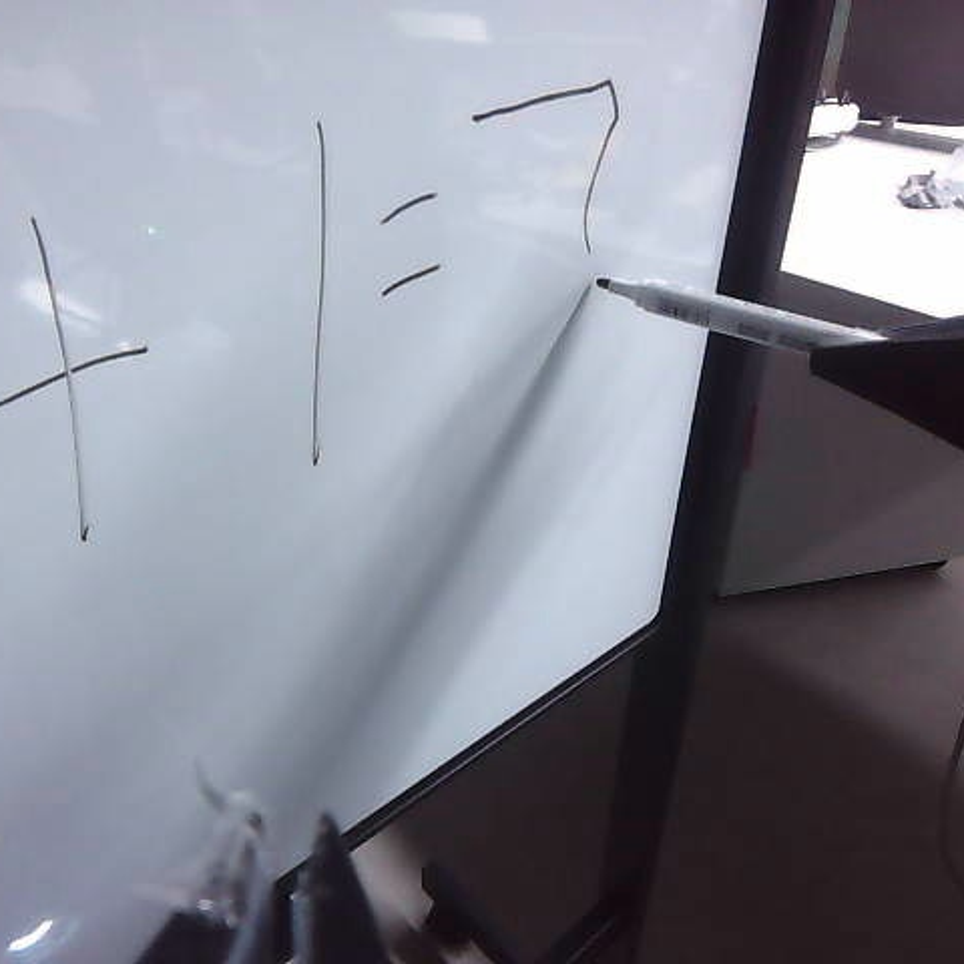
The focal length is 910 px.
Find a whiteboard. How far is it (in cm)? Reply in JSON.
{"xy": [7, 687], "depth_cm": 31.2}
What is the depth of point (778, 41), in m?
0.44
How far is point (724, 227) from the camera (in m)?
0.49
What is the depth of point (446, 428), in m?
0.41
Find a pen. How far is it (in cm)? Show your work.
Position in the image: (752, 322)
Edges: (600, 286), (848, 345)
Size in the image = √((848 - 600)² + (345 - 286)²) = 255 px
Physical size ≈ 11.7 cm
Depth = focal length × physical size / size in the image = 910 × 11.7 / 255 = 41.8 cm
